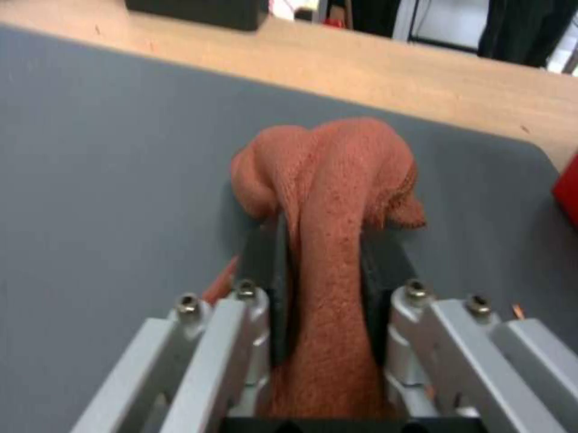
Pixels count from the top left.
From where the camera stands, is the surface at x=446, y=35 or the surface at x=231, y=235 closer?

The surface at x=231, y=235.

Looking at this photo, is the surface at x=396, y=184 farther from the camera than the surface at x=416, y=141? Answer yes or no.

No.

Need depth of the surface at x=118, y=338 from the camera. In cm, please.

15.9 cm.

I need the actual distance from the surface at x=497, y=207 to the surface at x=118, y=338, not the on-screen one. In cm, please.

30.2 cm.

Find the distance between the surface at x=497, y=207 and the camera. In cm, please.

26.0 cm.

